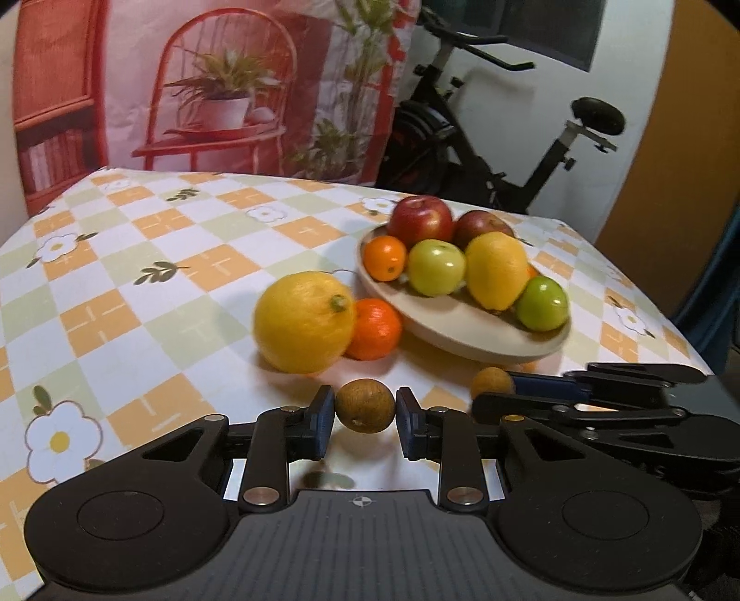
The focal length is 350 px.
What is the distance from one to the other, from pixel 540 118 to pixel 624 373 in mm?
1533

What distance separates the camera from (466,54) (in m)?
1.344

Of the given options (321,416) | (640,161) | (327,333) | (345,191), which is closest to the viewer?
(321,416)

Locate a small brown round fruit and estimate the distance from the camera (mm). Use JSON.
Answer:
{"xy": [366, 405], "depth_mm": 134}

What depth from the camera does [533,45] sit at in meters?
1.149

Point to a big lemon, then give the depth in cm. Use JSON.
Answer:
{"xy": [303, 321], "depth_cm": 15.1}

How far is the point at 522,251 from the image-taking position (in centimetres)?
24.8

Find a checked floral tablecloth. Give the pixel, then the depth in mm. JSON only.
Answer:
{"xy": [139, 259], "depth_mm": 242}

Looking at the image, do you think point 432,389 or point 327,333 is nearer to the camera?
point 327,333

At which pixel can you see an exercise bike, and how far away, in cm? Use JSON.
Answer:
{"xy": [545, 171], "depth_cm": 109.2}

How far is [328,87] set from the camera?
3.130 ft

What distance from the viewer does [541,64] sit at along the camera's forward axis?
111.3 centimetres

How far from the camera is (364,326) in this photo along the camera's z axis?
194mm

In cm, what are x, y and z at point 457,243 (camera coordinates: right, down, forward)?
(8.4, -6.1, 30.7)

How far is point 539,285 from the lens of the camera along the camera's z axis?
0.826ft

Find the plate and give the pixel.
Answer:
(463, 340)

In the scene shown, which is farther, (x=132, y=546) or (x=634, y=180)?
(x=634, y=180)

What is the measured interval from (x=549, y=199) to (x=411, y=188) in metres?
0.642

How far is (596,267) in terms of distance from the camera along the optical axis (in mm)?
446

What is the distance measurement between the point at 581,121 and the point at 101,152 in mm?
1400

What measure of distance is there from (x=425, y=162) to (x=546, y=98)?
0.664 m

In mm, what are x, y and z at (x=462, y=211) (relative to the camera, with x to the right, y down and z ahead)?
(142, -145, 484)

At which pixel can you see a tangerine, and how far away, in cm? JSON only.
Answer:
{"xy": [375, 328], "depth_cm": 19.4}
